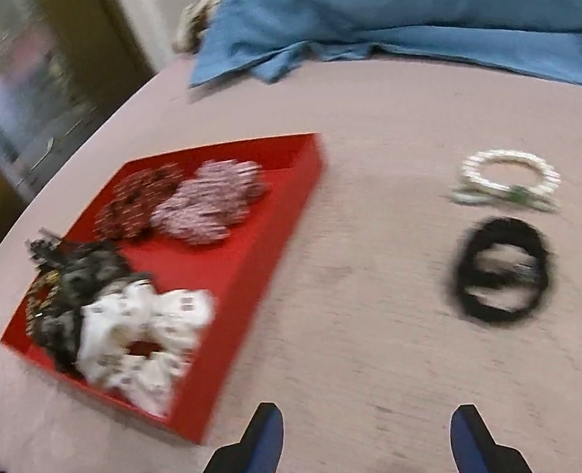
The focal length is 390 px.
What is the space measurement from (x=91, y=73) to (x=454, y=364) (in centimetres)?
125.9

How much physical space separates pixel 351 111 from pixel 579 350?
315mm

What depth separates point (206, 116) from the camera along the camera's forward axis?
51.3cm

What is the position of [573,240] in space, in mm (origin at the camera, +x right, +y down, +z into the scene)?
(175, -5, 194)

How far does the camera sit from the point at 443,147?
0.972 feet

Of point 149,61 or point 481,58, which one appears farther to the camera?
point 149,61

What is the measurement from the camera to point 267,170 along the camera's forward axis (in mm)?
341

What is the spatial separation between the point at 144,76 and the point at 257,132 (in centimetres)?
98.5

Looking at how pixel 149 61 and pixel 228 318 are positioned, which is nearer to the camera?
pixel 228 318

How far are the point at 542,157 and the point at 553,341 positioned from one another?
0.546 feet

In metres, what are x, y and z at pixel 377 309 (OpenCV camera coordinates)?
(0.048, 0.041, 0.207)

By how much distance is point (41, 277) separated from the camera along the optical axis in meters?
0.30

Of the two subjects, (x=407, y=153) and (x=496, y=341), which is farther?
(x=407, y=153)

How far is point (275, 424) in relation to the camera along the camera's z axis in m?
0.10

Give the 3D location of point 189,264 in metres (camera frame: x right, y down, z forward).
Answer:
(-0.077, 0.019, 0.284)

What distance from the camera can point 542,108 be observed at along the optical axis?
0.30 metres

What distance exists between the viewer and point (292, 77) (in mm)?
516

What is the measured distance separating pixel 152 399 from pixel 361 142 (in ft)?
0.87

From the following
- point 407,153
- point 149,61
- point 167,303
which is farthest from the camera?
point 149,61

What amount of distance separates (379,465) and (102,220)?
322 millimetres

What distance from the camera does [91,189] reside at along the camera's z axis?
502 millimetres

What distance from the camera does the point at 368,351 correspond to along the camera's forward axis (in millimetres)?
190

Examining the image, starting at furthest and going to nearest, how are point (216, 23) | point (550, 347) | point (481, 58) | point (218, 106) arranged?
point (216, 23), point (218, 106), point (481, 58), point (550, 347)
